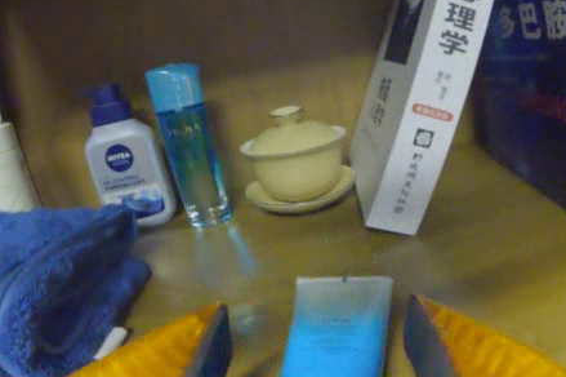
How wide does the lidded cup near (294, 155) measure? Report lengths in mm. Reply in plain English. Maybe 69 millimetres.
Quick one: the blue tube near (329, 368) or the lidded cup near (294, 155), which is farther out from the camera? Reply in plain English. The lidded cup lies farther out.
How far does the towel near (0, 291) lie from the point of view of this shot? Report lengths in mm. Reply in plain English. Close to 121 millimetres.
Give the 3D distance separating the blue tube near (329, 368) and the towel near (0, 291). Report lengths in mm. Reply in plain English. I'd say 128 millimetres.
